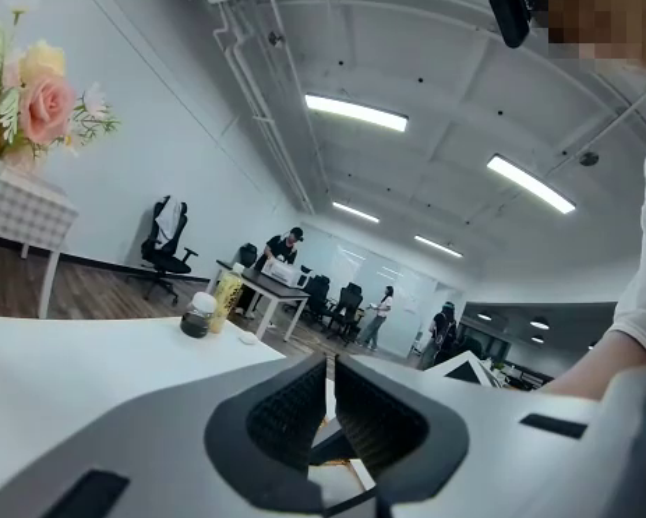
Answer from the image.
Q: distance between point 392,254 and point 417,70 (meters)? Number only.

3.92

Of point 417,70 and point 392,254, which one is farther from the camera?

point 392,254

Along the viewing direction, how far away is point 261,228 (meters)? Number only.

4.47

closer one? point 442,76 / point 345,198

point 442,76

Point 376,179: less than 2 metres from camera?

No.

What's the length of the vector from point 345,198 to point 376,179 (meters)? Number only.

1.31

distance camera point 170,310
Give it in meters. Number only.

1.91

